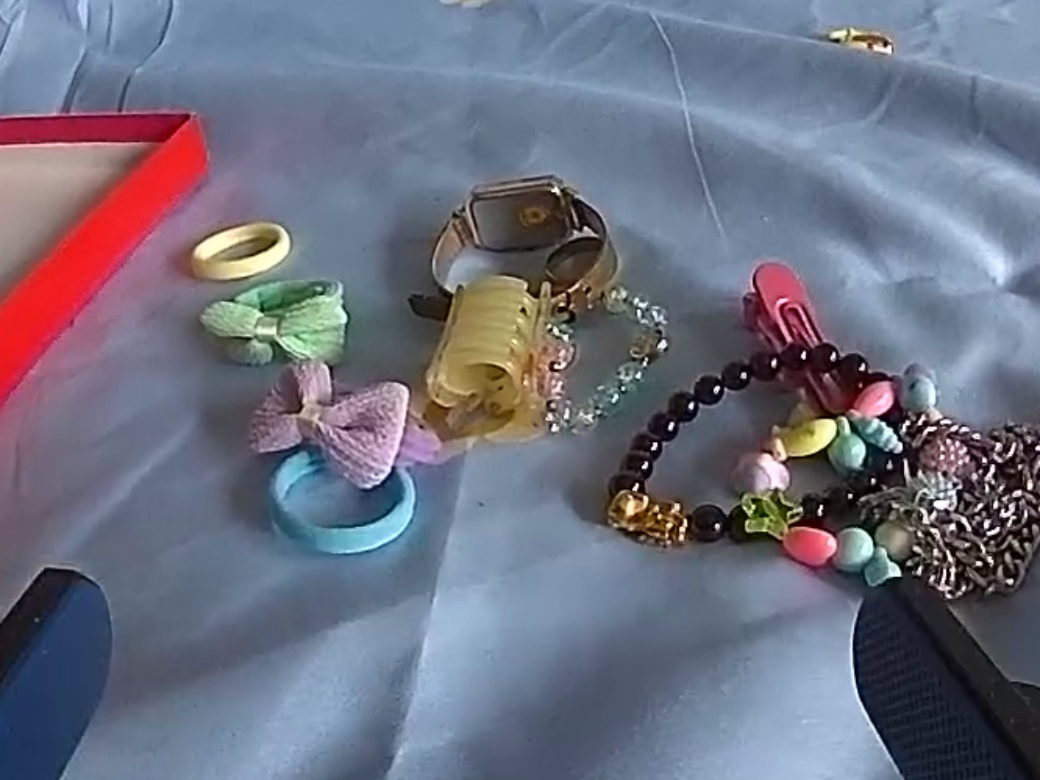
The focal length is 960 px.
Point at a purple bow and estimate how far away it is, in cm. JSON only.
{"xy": [364, 432], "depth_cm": 23.3}
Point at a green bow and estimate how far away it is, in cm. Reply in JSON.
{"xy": [286, 318], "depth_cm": 27.7}
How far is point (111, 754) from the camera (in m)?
0.17
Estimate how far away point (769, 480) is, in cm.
20.7
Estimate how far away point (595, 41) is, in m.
0.41
